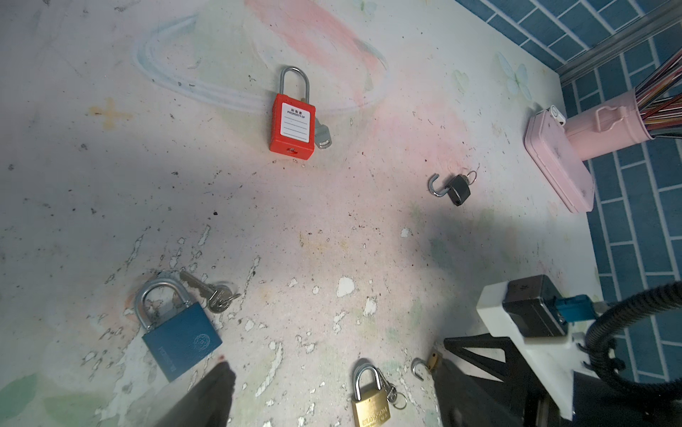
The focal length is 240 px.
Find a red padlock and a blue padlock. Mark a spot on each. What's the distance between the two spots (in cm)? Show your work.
Red padlock: pixel (292, 141), depth ≈ 21.8 cm
Blue padlock: pixel (183, 340), depth ≈ 16.5 cm
Offset in the image plane ≈ 16.1 cm
Depth offset = 21.8 - 16.5 = 5.3 cm
Total distance = √(offset in the image plane² + depth offset²) = √(16.1² + 5.3²) = 16.9 cm
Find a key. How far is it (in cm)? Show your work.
Pixel: (218, 295)
Opposite edges: (179, 275), (229, 305)
Size in the image = √((229 - 179)² + (305 - 275)²) = 58 px
Physical size ≈ 4.3 cm
Distance = focal length · physical size / size in the image = 240 · 4.3 / 58 = 17.8 cm
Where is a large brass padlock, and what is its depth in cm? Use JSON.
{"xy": [370, 406], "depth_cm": 22.3}
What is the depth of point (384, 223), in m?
0.28
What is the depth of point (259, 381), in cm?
19.4
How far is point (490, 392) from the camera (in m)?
0.20
